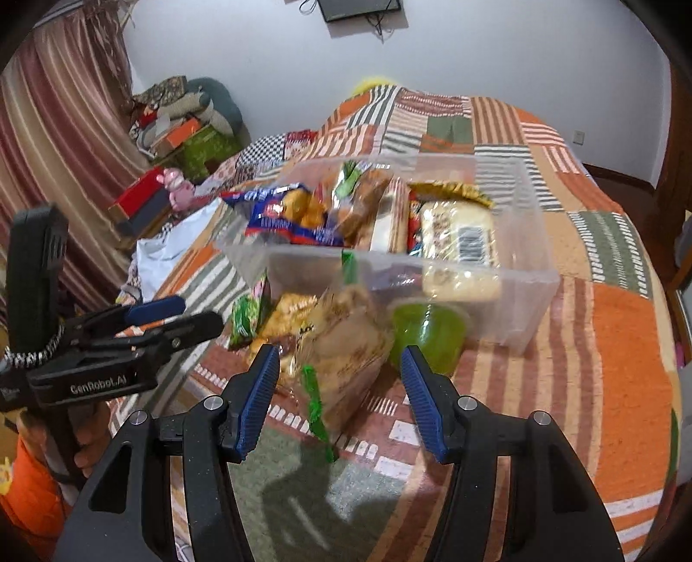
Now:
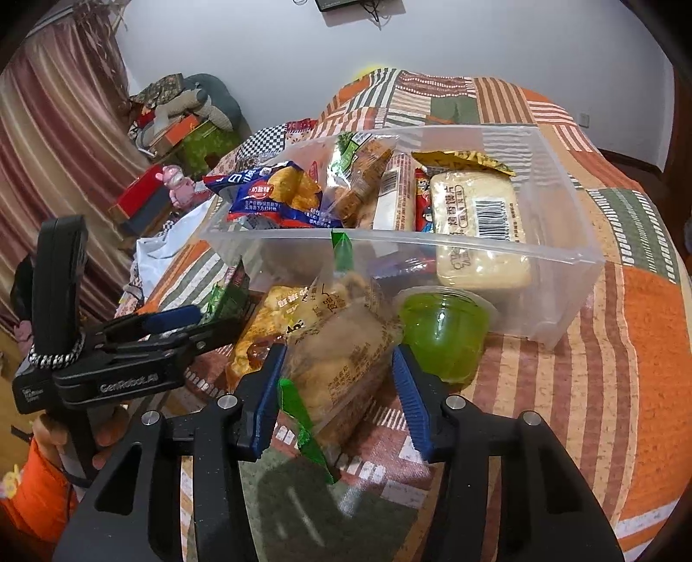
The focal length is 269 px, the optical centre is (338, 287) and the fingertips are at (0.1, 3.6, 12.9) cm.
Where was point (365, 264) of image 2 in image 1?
[364, 278]
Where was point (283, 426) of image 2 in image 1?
[290, 413]
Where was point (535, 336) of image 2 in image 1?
[506, 341]
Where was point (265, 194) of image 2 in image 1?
[279, 213]
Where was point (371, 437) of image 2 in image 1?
[366, 421]
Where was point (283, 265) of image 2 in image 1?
[290, 274]
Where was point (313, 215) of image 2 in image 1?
[319, 232]
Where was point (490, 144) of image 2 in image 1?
[479, 170]
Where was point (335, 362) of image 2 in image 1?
[340, 358]
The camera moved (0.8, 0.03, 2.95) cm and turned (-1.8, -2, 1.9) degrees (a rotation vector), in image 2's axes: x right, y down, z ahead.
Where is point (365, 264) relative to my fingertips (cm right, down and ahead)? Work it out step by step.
Match in image 1: (364, 278)
Lens distortion: small
With the camera's turn undone = (364, 278) rotated by (1.8, 2, -1.9) degrees = (373, 268)
Disparity in x = 373 - 365 = 8 px, too small to triangulate
Depth by eye ≈ 12.9 cm
Right of the camera = (x - centre x) * depth / focal length = (365 - 338) * 12.9 / 269 = 1.3 cm
Down from the camera = (y - centre y) * depth / focal length = (264 - 287) * 12.9 / 269 = -1.1 cm
Offset = (right, down, depth) - fingertips = (1.3, -1.1, 12.9) - (0.1, 3.6, 12.9) = (1.2, -4.7, 0.0) cm
Would closing now pinch that exact spot? no
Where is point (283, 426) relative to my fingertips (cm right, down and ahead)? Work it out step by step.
Match in image 1: (290, 413)
Lens distortion: too large to triangulate
Depth by eye ≈ 13.4 cm
Right of the camera ≈ -3.1 cm
Down from the camera ≈ 7.8 cm
Offset = (right, down, depth) - fingertips = (-3.1, 7.8, 13.4) - (0.1, 3.6, 12.9) = (-3.2, 4.2, 0.5) cm
Would closing now pinch that exact spot? no
